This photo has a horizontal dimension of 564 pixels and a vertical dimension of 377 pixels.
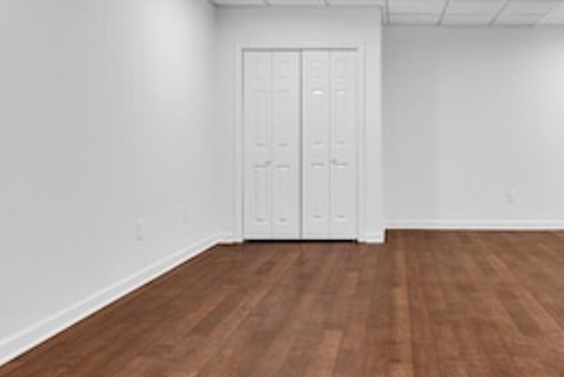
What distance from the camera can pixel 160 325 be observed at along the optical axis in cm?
381

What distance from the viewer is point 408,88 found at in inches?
290

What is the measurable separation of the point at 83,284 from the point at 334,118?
11.1 feet

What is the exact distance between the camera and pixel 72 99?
3.86 metres

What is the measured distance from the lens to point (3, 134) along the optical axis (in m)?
3.28

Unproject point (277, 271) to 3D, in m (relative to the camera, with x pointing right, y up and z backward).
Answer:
(0.01, -0.68, -5.24)

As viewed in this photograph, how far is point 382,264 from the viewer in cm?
537

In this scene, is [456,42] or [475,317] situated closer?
[475,317]

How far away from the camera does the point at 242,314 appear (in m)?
3.94

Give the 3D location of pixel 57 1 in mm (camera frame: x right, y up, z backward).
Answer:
(-1234, 1084, -3669)

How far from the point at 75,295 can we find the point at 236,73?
11.0ft

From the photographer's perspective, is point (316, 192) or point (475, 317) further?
point (316, 192)

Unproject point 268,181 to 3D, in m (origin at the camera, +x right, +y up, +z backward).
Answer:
(-0.09, 0.09, -6.76)

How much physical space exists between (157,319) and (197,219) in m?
2.27

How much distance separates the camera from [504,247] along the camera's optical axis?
6084 millimetres

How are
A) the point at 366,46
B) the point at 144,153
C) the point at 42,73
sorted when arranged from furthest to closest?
the point at 366,46 > the point at 144,153 > the point at 42,73

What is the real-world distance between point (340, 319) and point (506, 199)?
4.33 m

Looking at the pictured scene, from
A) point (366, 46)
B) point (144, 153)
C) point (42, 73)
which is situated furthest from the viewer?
point (366, 46)

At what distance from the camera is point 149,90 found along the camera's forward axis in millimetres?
4941

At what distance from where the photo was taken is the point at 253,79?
6.70 m

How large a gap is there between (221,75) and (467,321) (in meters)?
4.12

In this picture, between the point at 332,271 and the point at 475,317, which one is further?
the point at 332,271

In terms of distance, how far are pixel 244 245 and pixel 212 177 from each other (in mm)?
795
